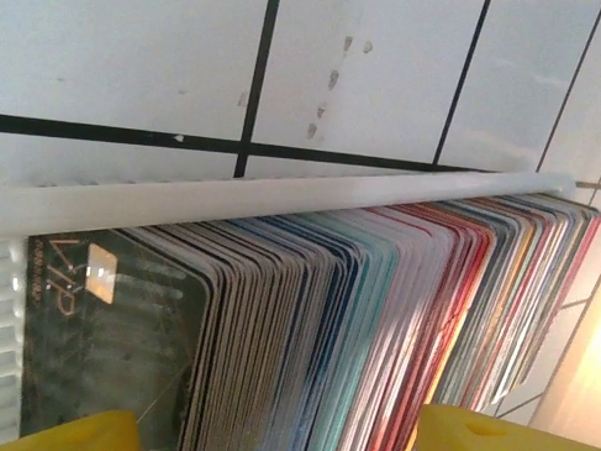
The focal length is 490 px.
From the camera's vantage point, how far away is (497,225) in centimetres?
14.8

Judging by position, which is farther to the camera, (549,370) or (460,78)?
(549,370)

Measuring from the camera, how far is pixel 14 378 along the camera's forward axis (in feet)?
0.39

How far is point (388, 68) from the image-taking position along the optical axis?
174mm

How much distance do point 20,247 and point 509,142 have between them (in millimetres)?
222

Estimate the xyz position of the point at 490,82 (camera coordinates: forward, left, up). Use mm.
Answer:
(218, -81, 61)

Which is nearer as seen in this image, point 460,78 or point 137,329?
point 137,329

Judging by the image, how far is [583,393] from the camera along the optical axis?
47.9 cm

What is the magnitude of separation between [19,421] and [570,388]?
1.670 ft

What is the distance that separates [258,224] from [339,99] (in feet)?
0.24

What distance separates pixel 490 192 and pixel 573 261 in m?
0.06

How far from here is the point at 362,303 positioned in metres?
0.11

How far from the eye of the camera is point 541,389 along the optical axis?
0.46 m

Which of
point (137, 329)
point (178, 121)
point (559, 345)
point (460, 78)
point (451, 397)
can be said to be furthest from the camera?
point (559, 345)

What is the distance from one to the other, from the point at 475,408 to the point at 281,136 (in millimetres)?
130

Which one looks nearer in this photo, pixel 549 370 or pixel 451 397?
pixel 451 397

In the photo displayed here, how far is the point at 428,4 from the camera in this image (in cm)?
17.6

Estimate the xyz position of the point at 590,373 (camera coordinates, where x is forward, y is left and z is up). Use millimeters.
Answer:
(475, -275, -141)

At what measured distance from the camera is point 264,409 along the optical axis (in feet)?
0.34

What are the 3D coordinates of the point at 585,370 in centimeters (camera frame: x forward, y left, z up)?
(47.7, -27.2, -13.9)

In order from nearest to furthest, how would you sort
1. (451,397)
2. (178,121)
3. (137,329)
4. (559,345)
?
(137,329) → (178,121) → (451,397) → (559,345)

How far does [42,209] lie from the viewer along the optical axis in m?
0.07

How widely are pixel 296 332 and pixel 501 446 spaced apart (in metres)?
0.04
